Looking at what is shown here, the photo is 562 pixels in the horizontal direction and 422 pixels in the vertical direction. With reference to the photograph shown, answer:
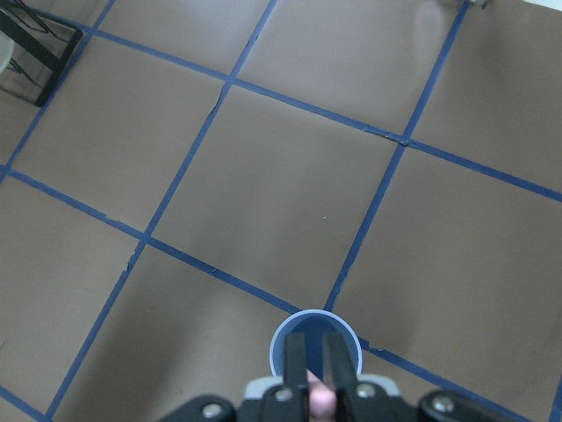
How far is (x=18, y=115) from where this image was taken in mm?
587

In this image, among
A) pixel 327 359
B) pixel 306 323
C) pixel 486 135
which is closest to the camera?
pixel 327 359

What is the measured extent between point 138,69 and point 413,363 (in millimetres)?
518

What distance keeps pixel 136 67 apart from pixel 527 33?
0.516 meters

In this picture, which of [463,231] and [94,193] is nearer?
[463,231]

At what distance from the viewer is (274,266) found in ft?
1.567

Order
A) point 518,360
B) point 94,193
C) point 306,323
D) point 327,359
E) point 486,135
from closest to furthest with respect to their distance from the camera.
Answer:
point 327,359 < point 306,323 < point 518,360 < point 486,135 < point 94,193

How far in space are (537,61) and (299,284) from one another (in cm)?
39.4

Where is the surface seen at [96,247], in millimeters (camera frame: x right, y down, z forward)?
(-236, 46, 517)

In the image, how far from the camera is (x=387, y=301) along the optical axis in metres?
0.449

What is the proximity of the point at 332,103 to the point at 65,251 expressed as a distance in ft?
1.278

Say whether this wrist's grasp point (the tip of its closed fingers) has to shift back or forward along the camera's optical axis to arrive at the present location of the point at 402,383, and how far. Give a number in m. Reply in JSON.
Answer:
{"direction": "forward", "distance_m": 0.266}

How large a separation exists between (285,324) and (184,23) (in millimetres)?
456

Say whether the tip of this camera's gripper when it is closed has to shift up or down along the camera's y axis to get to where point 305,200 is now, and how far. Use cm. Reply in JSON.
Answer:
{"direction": "up", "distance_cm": 7.0}

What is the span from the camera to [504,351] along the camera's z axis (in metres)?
0.420

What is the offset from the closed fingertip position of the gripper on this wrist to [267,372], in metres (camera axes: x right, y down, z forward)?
(-0.029, 0.120, 0.289)

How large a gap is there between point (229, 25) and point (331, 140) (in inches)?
9.02

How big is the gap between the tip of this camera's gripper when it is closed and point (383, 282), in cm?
31.2

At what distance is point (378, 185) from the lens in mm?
484

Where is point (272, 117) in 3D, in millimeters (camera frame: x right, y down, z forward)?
(-13, -121, 527)

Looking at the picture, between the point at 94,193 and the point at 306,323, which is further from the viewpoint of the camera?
the point at 94,193

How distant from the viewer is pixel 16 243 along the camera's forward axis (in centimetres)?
53.5

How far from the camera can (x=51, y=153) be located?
0.563 meters

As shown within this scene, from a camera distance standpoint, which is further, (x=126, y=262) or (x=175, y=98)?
(x=175, y=98)

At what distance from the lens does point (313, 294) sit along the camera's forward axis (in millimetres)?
463

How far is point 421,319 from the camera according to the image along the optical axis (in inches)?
17.31

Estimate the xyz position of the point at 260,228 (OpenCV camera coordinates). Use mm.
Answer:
(-27, 21, 492)
